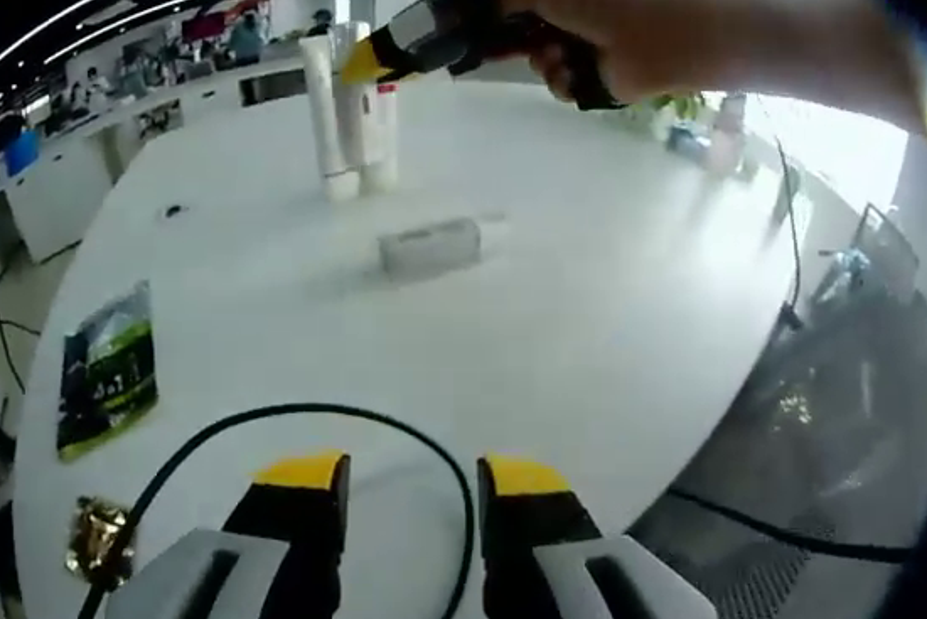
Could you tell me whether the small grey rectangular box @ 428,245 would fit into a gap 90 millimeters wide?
yep
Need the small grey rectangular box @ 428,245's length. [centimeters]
~8.5 centimeters
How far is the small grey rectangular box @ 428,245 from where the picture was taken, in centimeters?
~28.1 centimeters
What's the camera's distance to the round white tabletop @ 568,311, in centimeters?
~26.3 centimeters
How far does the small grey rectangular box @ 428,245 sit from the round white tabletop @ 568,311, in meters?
~0.123 meters
